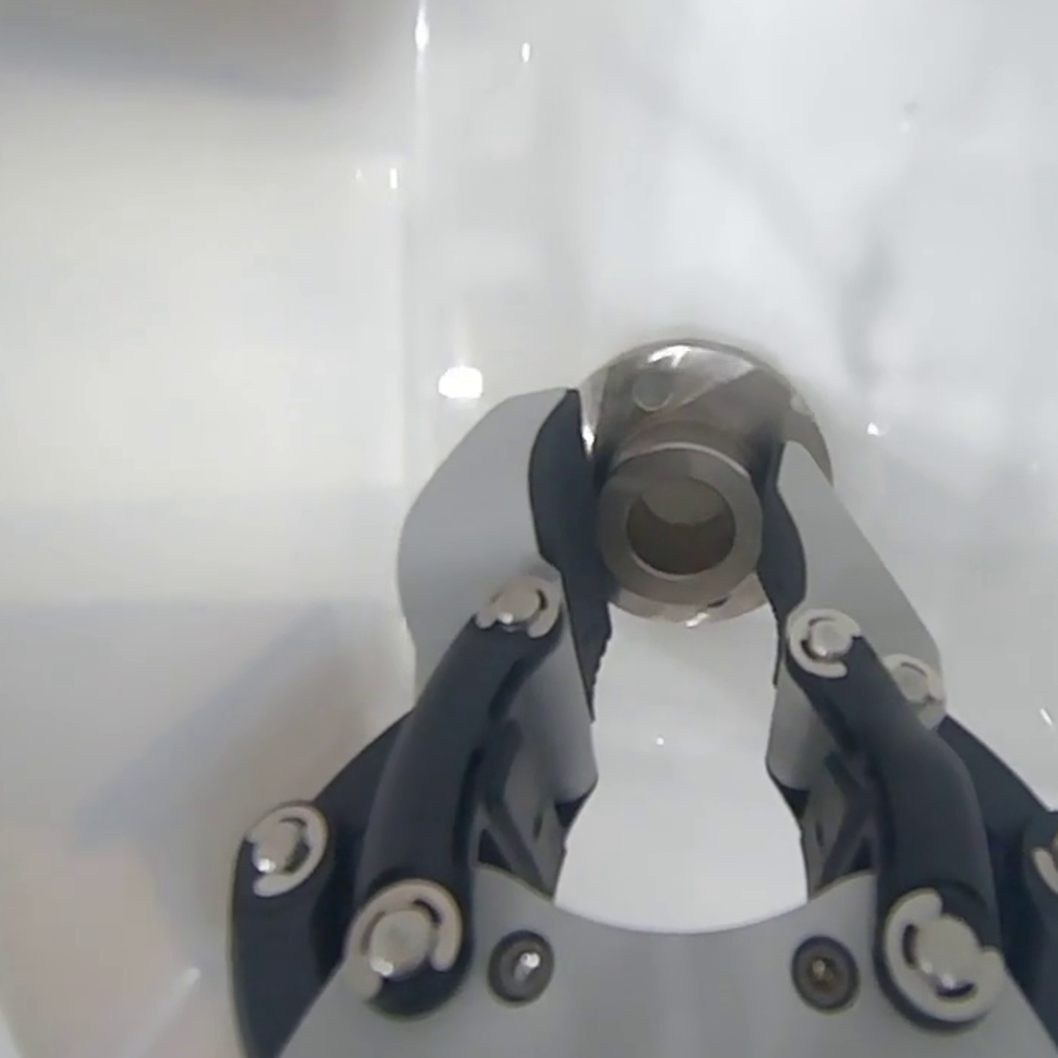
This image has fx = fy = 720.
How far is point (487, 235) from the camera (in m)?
0.125
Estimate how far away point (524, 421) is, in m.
0.118
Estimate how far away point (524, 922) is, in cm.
6.3
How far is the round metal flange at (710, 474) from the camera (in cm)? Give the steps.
True span ≈ 5.1 cm
Edge pixels: (695, 339), (727, 616)
Span in the image = √((727 - 695)² + (616 - 339)²) = 279 px
Depth = focal length · true span / span in the image = 720 · 5.1 / 279 = 13.2 cm
